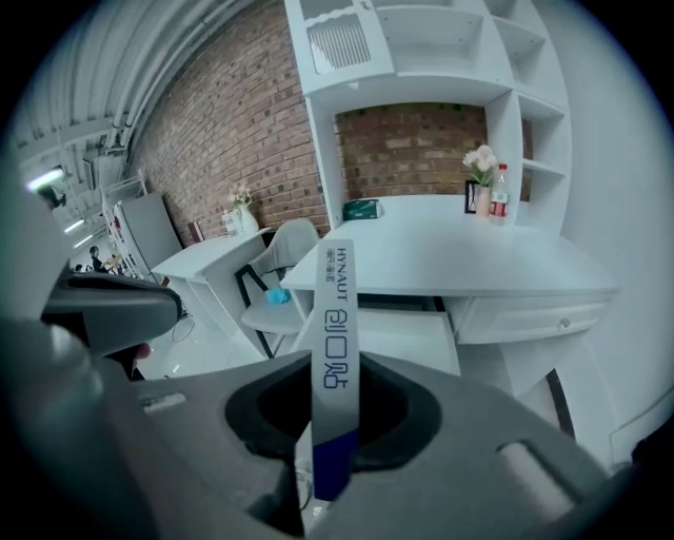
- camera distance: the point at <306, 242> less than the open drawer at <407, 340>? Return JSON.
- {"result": false}
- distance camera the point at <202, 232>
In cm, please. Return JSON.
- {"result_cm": 130.7}
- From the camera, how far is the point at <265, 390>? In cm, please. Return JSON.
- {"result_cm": 5.3}
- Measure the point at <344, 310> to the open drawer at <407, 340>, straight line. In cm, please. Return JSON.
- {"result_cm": 37.1}
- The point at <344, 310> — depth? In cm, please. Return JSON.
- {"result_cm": 8.6}
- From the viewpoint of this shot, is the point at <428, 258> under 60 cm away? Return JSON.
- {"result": true}
